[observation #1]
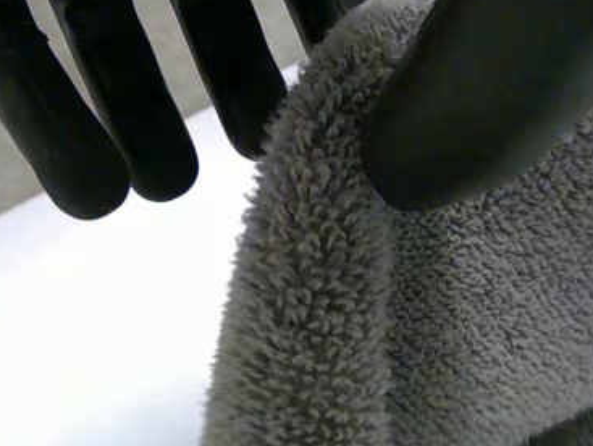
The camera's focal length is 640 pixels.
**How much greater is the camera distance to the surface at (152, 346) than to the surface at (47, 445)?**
2.1 inches

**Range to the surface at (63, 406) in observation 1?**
14.1 inches

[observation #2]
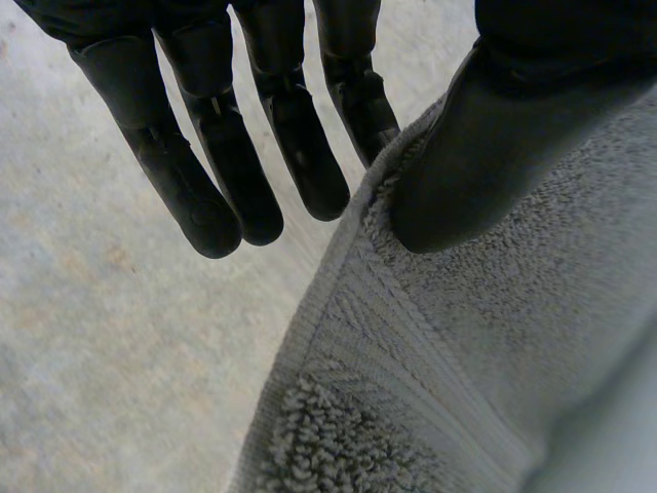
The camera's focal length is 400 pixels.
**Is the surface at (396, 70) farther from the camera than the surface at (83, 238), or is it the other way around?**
The surface at (396, 70)

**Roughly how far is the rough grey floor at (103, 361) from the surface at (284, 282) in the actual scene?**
11.9 inches

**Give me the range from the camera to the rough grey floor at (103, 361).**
23.6 inches

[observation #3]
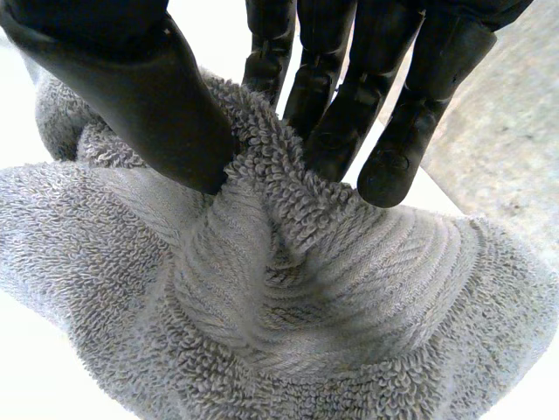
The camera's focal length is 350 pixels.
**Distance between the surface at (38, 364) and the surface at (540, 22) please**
30.9 inches

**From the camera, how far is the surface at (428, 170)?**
27.4 inches

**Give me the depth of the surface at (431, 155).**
27.1 inches

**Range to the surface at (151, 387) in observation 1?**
13.9 inches

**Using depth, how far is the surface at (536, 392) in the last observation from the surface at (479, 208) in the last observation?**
12.1 inches

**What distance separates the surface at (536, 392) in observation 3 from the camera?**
17.5 inches

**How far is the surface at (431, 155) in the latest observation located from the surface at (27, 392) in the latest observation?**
27.8 inches

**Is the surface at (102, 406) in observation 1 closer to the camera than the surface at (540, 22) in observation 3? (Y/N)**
Y

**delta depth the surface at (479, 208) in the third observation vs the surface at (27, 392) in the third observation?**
13.7 inches

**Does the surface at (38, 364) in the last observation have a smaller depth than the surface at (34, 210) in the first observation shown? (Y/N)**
Y

